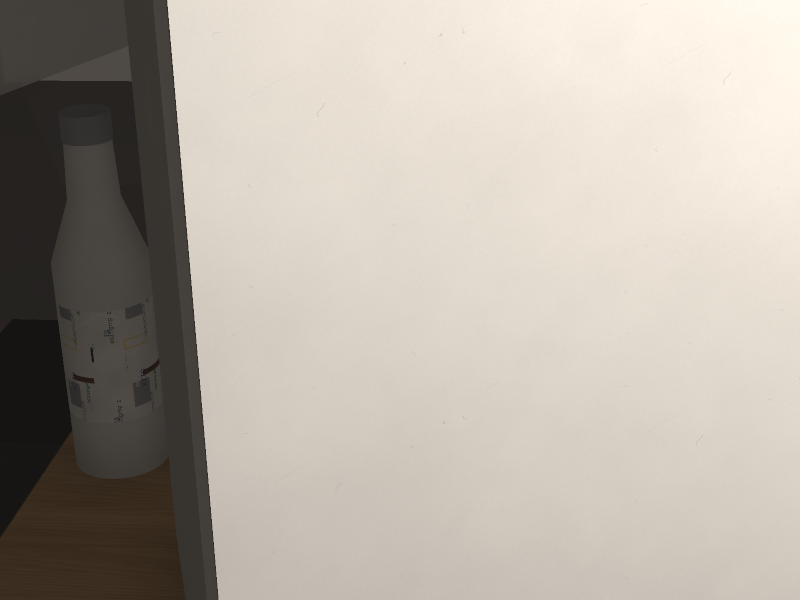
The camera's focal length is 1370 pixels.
How far from the camera would you say the bottle @ column 105, row 309 is in millimetres? A rough figure will do. Just the number.
822
Check which of pixel column 83, row 354 and pixel column 500, row 593 is farther from the camera.
pixel column 83, row 354
Is distance camera to pixel column 514, row 401 smaller than 1000 mm?
yes
What distance separates pixel column 59, row 404 from the camera in millimetres? A rough figure will do. Just the number.
2346
For pixel column 47, row 455 and pixel column 113, row 297, how much farther from the camera is the first in millimetres? A rough figure will do. Just the number.
1402
Distance of the bottle @ column 105, row 309 relative to pixel column 514, row 401 in millimetres? A rough figure will do. Just the number.
441
What is the distance between the camera and pixel column 47, row 269 in millimetres? A rough figure will do. Just the number.
3660
Could you tell me how far apart pixel column 47, row 269 and pixel column 500, row 593 really are in millimetres? A rough figure will do. Just the number.
3345
